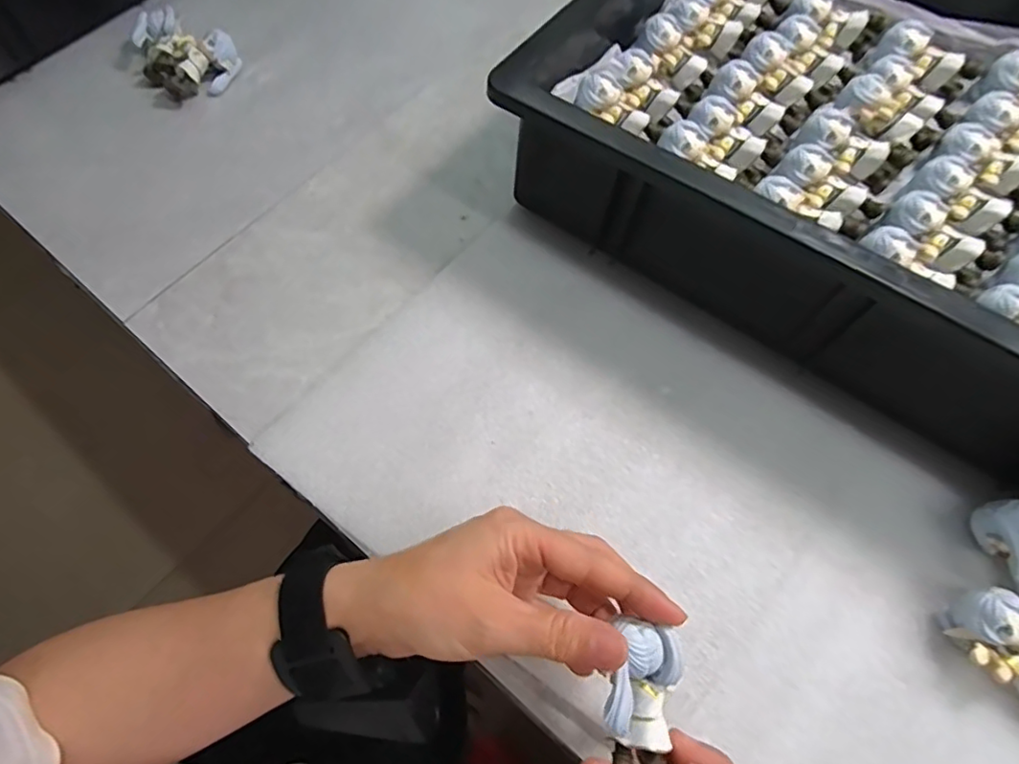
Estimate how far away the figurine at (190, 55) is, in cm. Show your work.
Edges: (133, 27), (236, 76)
Real size ≈ 9.2 cm
Apparent size = √((236 − 133)² + (76 − 27)²) = 114 px
Focal length ≈ 580 px
Depth = focal length × real size / apparent size = 580 × 9.2 / 114 = 46.8 cm
